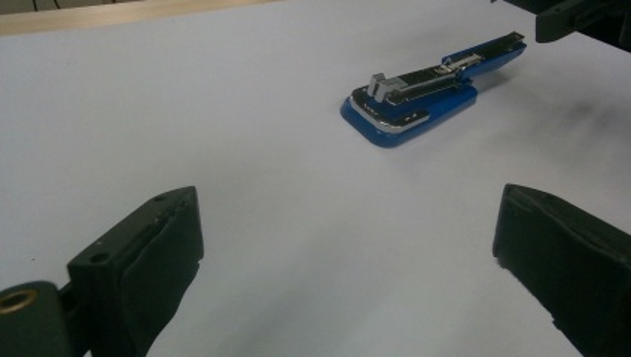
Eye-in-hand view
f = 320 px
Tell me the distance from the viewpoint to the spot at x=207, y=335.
From where the picture was taken, the spot at x=207, y=335 is about 0.141 meters away.
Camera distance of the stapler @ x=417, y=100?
The camera is separated from the stapler @ x=417, y=100 by 0.260 meters.
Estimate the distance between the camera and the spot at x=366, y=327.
In this image, the depth of the spot at x=366, y=327 is roughly 0.153 meters.
